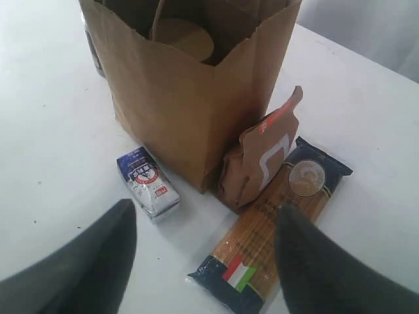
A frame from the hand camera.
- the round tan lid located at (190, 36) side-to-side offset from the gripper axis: Left 2.0 cm
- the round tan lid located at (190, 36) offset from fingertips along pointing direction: 37.8 cm
